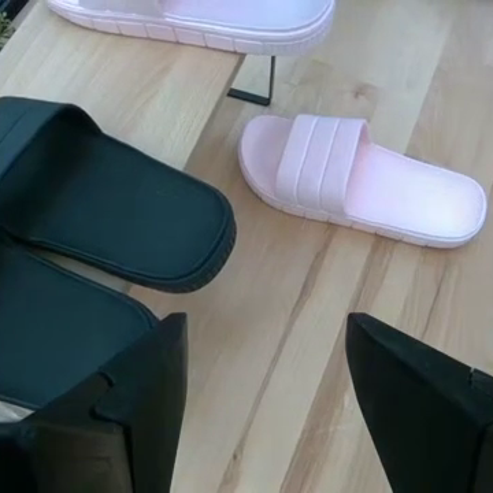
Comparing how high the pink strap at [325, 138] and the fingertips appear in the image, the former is higher.
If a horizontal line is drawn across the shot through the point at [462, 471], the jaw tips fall above it.
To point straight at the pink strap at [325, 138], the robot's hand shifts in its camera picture up.
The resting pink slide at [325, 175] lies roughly 33.0 centimetres from the fingertips.
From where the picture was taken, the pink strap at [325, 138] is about 42.7 centimetres away.
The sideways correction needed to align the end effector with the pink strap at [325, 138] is 8.3 centimetres right.
